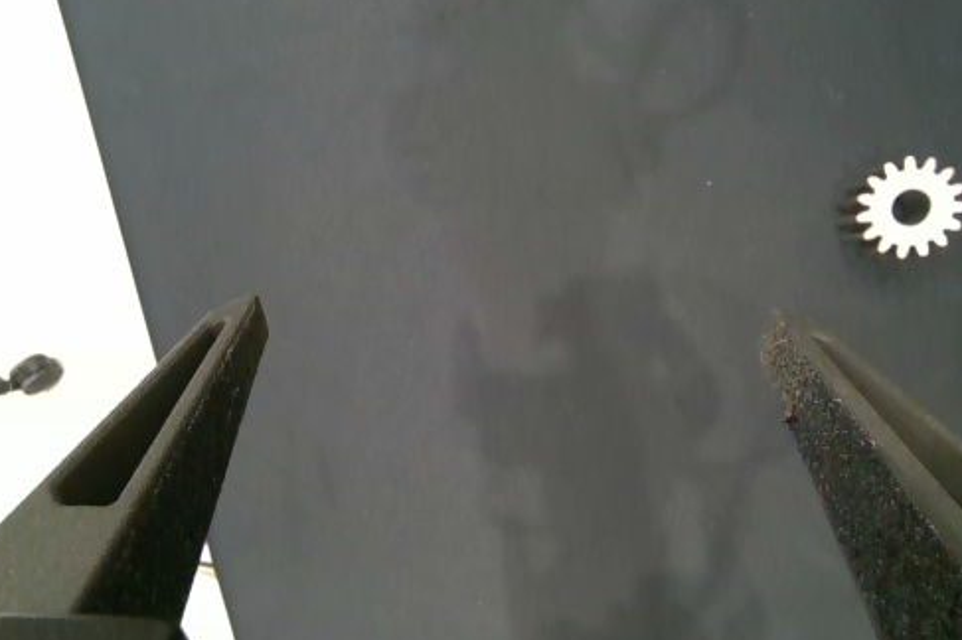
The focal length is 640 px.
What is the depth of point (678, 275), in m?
0.317
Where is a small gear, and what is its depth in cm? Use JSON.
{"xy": [915, 184], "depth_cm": 26.8}
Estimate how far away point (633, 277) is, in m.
0.322
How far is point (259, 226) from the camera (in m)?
0.358
